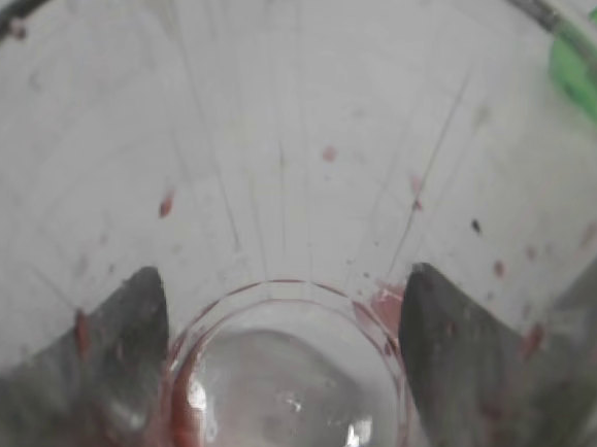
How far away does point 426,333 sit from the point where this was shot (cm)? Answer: Looks like 10.9 centimetres.
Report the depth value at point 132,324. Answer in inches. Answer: That's 3.7 inches.
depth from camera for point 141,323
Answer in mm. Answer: It's roughly 99 millimetres from the lens.
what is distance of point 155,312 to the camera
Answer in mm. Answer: Its depth is about 108 millimetres.
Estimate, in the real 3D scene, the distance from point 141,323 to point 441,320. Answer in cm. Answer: Somewhere around 5.9 centimetres.
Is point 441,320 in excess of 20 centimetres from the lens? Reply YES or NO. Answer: NO
